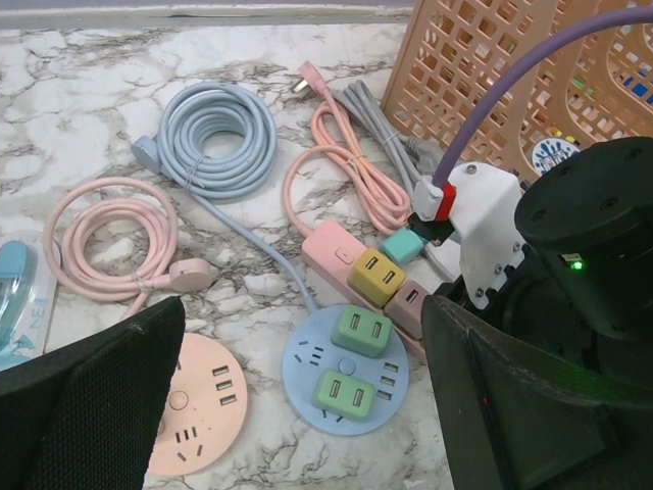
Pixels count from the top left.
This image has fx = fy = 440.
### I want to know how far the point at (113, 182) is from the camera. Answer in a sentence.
The point at (113, 182) lies at roughly 17.0 inches from the camera.

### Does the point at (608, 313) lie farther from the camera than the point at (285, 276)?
No.

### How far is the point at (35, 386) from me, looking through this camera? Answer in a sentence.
From where the picture was taken, the point at (35, 386) is about 2.9 inches away.

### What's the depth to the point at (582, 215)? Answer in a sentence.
The range from the camera to the point at (582, 215) is 6.2 inches.

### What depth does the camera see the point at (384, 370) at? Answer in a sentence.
Along the camera's viewing axis, the point at (384, 370) is 14.7 inches out.

